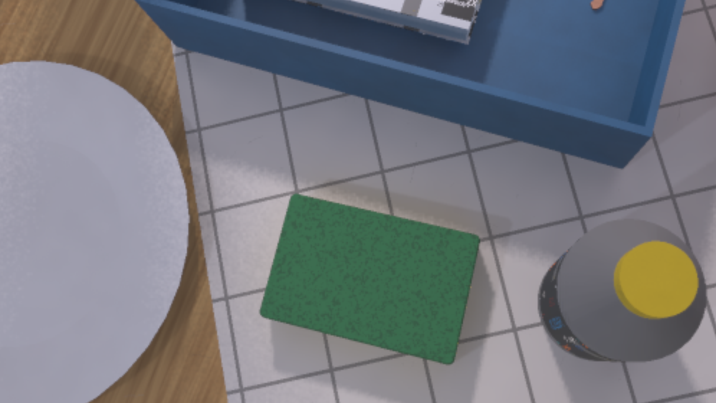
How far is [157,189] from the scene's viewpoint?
508 millimetres

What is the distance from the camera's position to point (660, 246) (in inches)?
12.76

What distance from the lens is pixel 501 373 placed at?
0.476 meters

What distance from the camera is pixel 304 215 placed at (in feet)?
1.570

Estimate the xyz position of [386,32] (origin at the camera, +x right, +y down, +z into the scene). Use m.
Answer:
(0.018, -0.110, 0.520)

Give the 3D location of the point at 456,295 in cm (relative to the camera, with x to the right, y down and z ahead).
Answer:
(5.6, 5.3, 46.0)

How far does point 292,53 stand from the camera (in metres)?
0.472

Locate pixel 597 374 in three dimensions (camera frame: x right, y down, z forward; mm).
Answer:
(137, 99, 470)

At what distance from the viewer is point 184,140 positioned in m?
0.527

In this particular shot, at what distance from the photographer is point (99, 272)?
51.3 centimetres

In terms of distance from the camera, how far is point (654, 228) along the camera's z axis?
36.8 cm

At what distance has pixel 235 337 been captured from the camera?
0.498m
